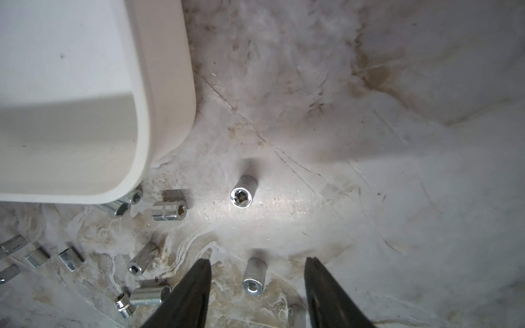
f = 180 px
Of the small chromed socket located at <137, 265> and the short socket located at <243, 192>, how many sit further left in the photo than the short socket located at <243, 192>: none or one?
1. one
2. none
1.
When swapping the small chromed socket located at <137, 265> and the short socket located at <243, 192>, which object travels toward the right of the frame: the short socket located at <243, 192> or the small chromed socket located at <137, 265>?
1. the small chromed socket
2. the short socket
1.
